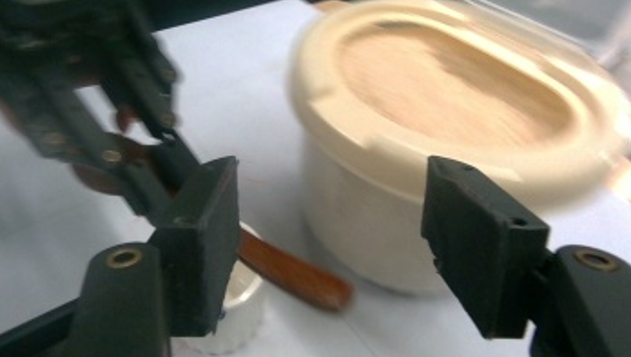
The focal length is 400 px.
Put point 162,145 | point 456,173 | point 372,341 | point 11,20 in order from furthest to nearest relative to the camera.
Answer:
point 372,341, point 162,145, point 11,20, point 456,173

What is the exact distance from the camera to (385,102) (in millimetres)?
212

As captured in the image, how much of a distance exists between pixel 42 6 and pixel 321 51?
0.489 feet

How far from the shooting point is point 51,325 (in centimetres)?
6.0

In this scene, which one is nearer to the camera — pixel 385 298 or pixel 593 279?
pixel 593 279

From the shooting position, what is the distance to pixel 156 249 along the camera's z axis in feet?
0.23

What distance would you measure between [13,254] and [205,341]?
17.2 cm

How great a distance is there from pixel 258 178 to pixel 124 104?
0.598ft

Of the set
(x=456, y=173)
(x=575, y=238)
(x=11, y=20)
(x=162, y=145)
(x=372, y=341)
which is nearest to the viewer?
(x=456, y=173)

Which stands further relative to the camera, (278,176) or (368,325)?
(278,176)

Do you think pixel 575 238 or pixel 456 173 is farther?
pixel 575 238

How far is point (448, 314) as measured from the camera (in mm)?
292

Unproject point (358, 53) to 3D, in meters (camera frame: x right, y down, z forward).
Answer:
(0.027, -0.081, 0.254)

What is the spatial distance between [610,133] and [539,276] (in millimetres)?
187

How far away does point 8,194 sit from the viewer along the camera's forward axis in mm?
319

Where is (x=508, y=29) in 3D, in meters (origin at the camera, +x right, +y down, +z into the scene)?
(0.133, -0.103, 0.274)

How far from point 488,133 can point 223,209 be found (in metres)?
0.20

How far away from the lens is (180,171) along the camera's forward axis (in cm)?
18.4

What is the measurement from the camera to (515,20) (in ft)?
0.89

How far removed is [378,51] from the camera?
0.26m

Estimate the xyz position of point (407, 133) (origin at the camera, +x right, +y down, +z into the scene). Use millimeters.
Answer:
(43, -22, 189)

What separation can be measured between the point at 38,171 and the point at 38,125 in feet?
0.78

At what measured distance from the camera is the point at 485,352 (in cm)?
27.7
